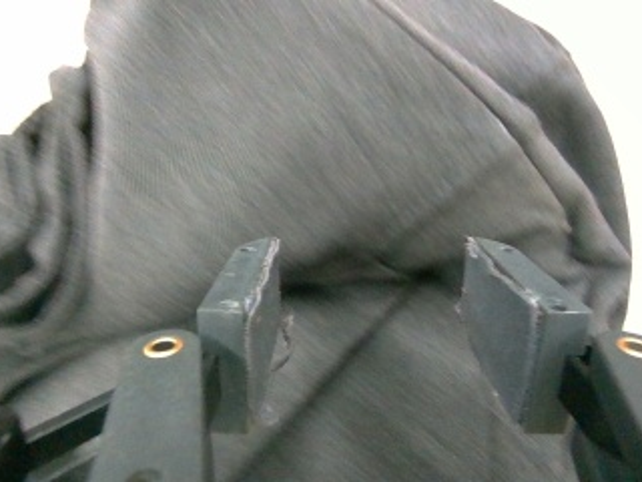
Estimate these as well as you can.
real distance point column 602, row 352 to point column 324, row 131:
10 cm
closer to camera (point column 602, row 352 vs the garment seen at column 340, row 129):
point column 602, row 352
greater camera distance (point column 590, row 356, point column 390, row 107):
point column 390, row 107
